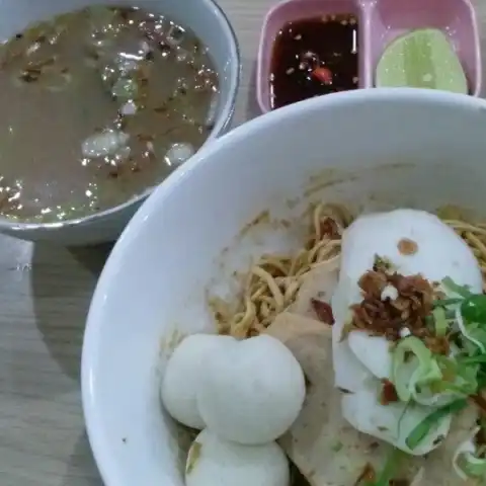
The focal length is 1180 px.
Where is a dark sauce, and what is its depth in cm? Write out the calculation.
Pixel: (314, 59)
Edges: (270, 94), (357, 24)
Size in the image = √((357 - 270)² + (94 - 24)²) = 112 px
Real size ≈ 4.7 cm
Depth = focal length × real size / size in the image = 1180 × 4.7 / 112 = 49.5 cm
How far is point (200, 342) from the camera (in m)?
0.362
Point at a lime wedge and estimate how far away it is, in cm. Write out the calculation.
Pixel: (421, 63)
Edges: (380, 59), (463, 69)
Size in the image = √((463 - 380)² + (69 - 59)²) = 84 px
Real size ≈ 3.4 cm
Depth = focal length × real size / size in the image = 1180 × 3.4 / 84 = 47.8 cm
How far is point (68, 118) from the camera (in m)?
0.437
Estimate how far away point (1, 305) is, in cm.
43.9
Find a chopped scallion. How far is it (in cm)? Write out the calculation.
Pixel: (432, 421)
Edges: (405, 443), (464, 399)
Size in the image = √((464 - 405)² + (443 - 399)²) = 74 px
Real size ≈ 2.1 cm
Depth = focal length × real size / size in the image = 1180 × 2.1 / 74 = 33.5 cm
